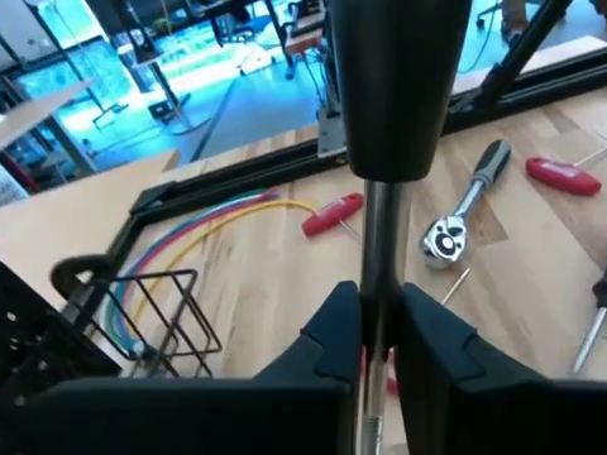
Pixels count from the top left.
Input: Tell me how far into the scene the spot at (364, 278) sits, measured from the camera. Tell me briefly.
Output: That's 3.6 inches.
Input: How far does the camera sit from the spot at (76, 71)? Tell me briefly.
Output: The spot at (76, 71) sits about 151.8 inches away.
Input: Compute the norm of the vector from the spot at (495, 215) to the spot at (132, 123). Tell me briefly.
Output: That's roughly 165.0 inches.
Input: Can you tell me which is farther away, the spot at (248, 327) or the spot at (132, 123)? Tell me briefly.
Output: The spot at (132, 123) lies farther out.
Input: Need depth of the spot at (495, 215) from the camera. Tell me briefly.
Output: I'd say 14.6 inches.
Input: For the spot at (601, 243) and the spot at (252, 182), which is farther from the camera? Tell me briefly.
Output: The spot at (252, 182) is farther.
